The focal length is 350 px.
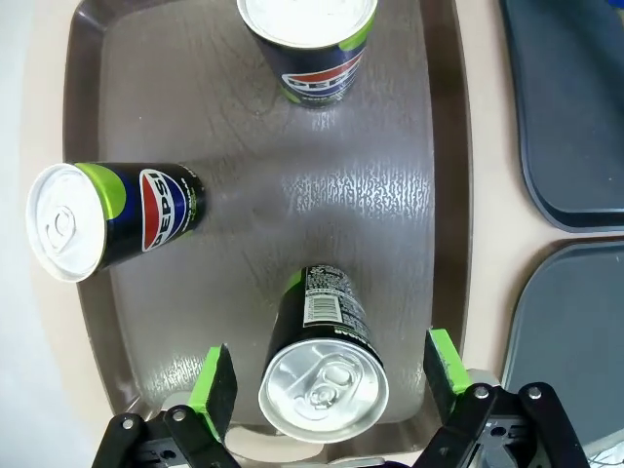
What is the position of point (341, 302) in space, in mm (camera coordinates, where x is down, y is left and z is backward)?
(32, -15, -175)

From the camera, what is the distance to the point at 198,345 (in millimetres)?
262

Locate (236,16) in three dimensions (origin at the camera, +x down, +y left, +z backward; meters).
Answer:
(-0.160, 0.054, -0.215)

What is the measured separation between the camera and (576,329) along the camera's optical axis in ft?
0.806

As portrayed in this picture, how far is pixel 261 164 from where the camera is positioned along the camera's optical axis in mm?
234

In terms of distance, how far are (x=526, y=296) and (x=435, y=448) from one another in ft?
0.684

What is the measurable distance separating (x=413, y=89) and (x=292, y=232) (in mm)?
130

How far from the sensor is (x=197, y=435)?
9.5 cm

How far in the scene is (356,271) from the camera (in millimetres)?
244

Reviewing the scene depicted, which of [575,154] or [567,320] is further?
[567,320]

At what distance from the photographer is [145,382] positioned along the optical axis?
0.896ft

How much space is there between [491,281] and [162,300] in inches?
9.99

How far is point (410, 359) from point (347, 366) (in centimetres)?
15.0

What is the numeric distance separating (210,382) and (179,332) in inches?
6.25

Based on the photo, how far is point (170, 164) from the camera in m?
0.222

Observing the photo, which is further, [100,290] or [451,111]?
[100,290]

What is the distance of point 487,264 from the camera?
0.241m

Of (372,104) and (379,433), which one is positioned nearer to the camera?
(372,104)

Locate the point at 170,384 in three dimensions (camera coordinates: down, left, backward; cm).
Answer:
(12.7, 12.3, -27.2)

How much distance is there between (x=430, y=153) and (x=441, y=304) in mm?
108

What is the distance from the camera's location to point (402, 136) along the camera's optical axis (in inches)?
8.89
